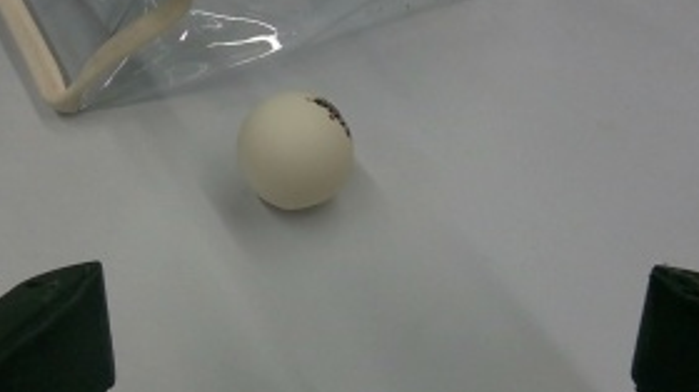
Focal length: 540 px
How wide is the ball where the fingers would close on it? Use m. Roughly is fine. Just the number. 0.04
Can you tell how far the ball is from the camera? Use m. Roughly is fine. Just the number. 0.17
